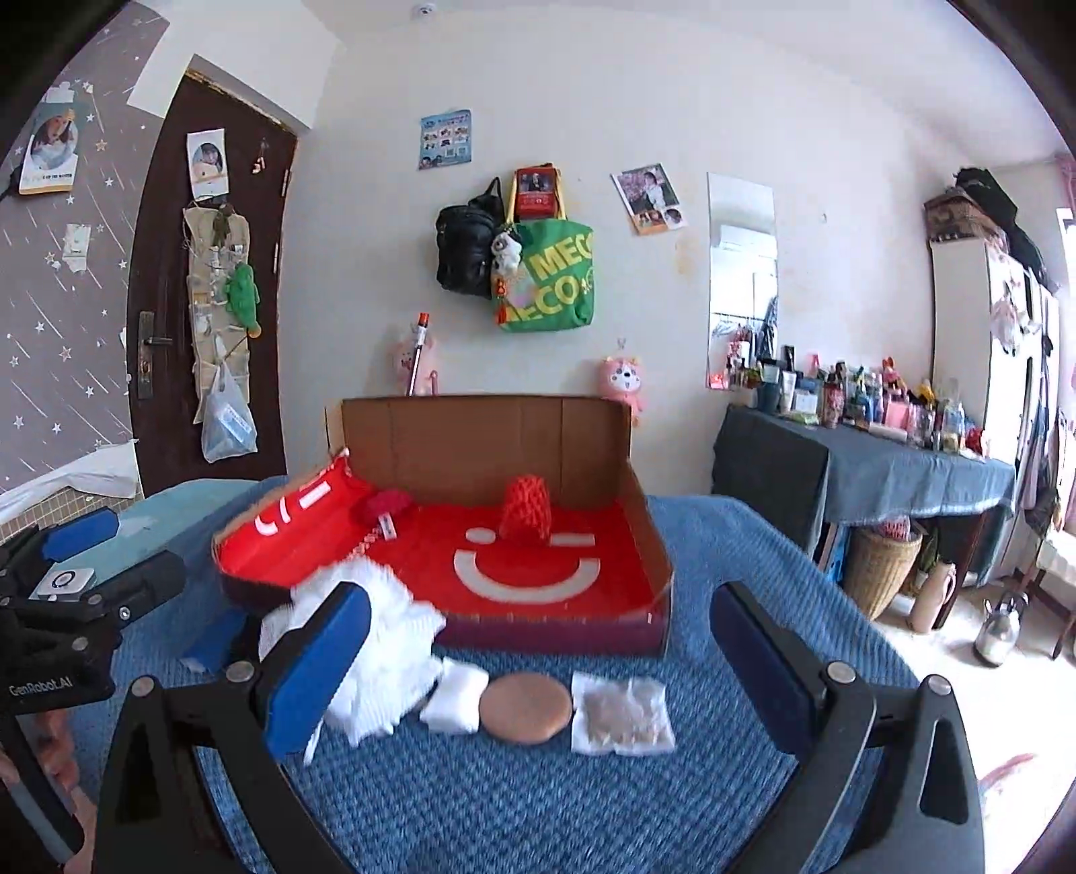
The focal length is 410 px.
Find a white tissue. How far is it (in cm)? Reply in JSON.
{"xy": [450, 711], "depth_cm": 19.3}
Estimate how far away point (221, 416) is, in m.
1.025
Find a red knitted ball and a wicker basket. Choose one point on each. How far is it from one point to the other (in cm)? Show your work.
Red knitted ball: at (528, 511), depth ≈ 40.4 cm
Wicker basket: at (879, 563), depth ≈ 107.6 cm
Difference in the image plane ≈ 127.1 cm
Depth difference = 107.6 − 40.4 = 67.2 cm
Straight-line distance = √(difference in the image plane² + depth difference²) = √(127.1² + 67.2²) = 143.8 cm
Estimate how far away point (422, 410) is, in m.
0.476
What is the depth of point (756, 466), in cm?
117.1
